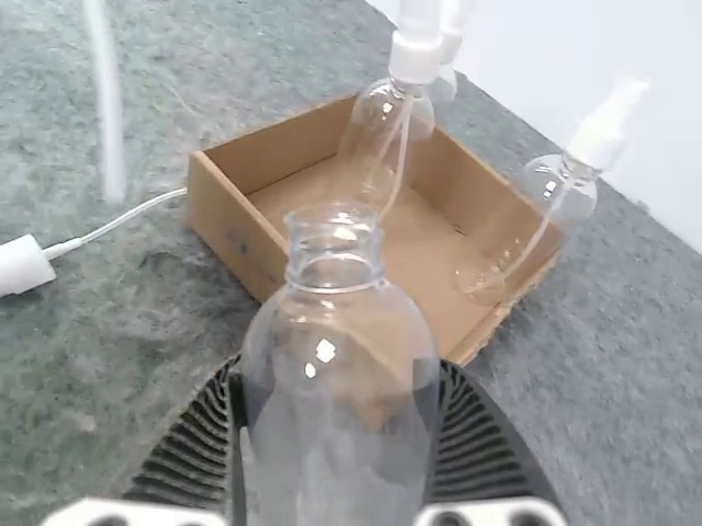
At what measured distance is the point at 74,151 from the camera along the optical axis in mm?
282

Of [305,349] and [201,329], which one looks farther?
[201,329]

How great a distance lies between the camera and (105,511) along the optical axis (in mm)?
73

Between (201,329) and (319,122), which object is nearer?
(201,329)

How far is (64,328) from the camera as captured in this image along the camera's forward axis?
0.22 meters

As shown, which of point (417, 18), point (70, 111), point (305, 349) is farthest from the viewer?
point (70, 111)

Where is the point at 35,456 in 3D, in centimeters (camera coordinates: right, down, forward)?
(-12.6, 7.5, 19.2)

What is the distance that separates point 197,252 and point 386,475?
0.603 feet

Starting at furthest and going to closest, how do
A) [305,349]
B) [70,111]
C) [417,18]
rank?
[70,111]
[417,18]
[305,349]

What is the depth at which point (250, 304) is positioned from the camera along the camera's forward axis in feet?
0.83

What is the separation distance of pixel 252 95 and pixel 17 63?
0.14 meters

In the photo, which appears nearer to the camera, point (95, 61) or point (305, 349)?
point (305, 349)

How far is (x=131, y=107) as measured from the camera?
31.2 centimetres

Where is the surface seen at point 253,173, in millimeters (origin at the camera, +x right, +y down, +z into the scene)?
(-67, -57, 308)

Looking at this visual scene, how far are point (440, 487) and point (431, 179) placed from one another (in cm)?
28.9

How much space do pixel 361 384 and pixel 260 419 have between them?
2.4cm

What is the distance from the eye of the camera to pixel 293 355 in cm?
10.4

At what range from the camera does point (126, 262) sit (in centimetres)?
24.7

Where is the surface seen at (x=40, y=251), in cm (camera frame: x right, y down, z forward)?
(-14.7, -0.6, 22.7)

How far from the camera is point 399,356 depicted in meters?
0.11

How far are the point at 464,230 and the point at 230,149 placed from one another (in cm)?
16.9

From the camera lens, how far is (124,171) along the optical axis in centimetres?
28.5
